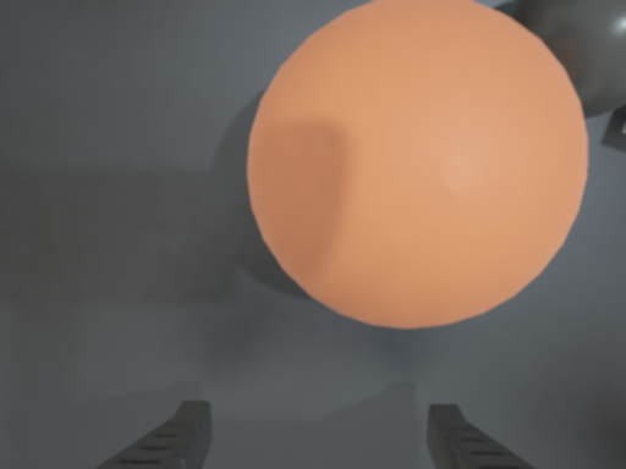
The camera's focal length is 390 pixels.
[request] Tool tip moves 1 cm along its heading. Still short of the surface at column 379, row 439 afterwards?
Options: Yes | No
[reply] Yes
[request] Tool tip moves 5 cm along its heading. Still short of the surface at column 242, row 39 afterwards?
Options: Yes | No
[reply] No
[request] Tool tip moves 1 cm along its heading. Still short of the surface at column 196, row 229 afterwards?
Options: No | Yes
[reply] Yes
